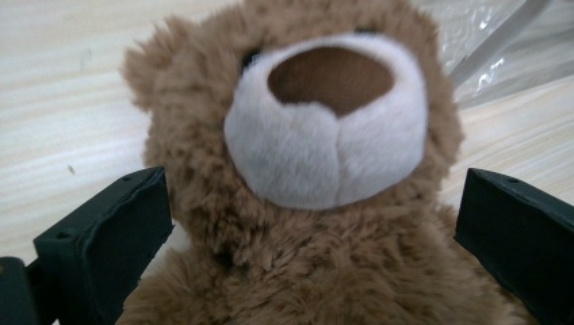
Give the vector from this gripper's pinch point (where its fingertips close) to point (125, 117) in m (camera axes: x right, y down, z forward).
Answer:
(-0.118, -0.038, 0.082)

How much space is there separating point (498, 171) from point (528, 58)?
120 millimetres

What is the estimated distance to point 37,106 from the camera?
0.19 m

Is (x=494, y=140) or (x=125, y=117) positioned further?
(x=494, y=140)

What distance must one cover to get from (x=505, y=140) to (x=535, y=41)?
11.6 cm

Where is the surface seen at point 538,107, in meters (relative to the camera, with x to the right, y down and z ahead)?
(0.207, -0.045, 0.240)

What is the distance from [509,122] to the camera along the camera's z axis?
23.1 cm

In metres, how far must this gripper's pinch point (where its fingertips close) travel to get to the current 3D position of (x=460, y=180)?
0.15

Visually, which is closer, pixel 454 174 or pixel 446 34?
pixel 454 174

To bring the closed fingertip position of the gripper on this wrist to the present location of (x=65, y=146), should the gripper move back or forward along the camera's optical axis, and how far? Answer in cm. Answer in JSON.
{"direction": "forward", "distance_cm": 7.1}

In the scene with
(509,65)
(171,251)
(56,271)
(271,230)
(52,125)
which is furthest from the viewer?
(509,65)

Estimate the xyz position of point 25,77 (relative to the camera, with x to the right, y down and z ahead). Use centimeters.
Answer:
(-17.6, -5.7, 19.6)

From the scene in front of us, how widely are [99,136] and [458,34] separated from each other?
296mm

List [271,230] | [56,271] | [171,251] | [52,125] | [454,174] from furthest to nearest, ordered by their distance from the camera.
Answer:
[454,174] → [52,125] → [171,251] → [271,230] → [56,271]

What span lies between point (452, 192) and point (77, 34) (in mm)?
292

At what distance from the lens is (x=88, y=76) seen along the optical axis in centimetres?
20.2

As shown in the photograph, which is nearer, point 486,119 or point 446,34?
point 486,119

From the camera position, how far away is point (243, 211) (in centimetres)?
10.1

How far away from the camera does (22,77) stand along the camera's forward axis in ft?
0.64

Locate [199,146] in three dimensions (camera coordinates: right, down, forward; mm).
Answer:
(-30, -6, 103)

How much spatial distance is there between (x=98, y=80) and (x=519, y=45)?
0.35 meters

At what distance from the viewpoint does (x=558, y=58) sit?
0.855ft

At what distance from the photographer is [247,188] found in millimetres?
101

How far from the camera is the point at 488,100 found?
0.773 feet

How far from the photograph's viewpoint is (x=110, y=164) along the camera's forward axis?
0.604 ft

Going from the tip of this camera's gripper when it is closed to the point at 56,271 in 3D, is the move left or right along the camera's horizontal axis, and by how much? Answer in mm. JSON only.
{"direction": "left", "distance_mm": 54}

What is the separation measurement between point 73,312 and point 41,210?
152 mm
